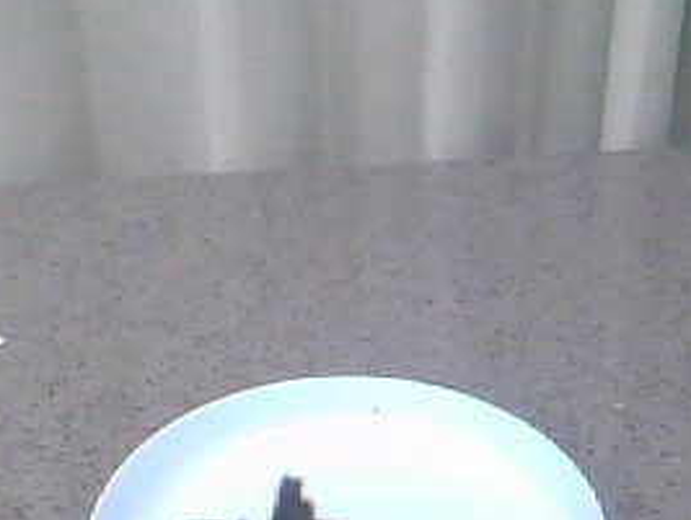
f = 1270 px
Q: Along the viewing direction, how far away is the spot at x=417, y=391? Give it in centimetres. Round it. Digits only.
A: 53
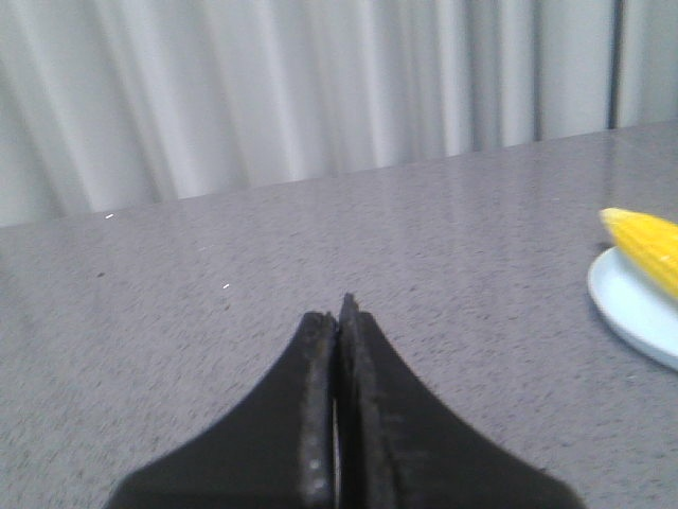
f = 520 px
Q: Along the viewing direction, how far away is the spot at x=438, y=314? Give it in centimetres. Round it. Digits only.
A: 44
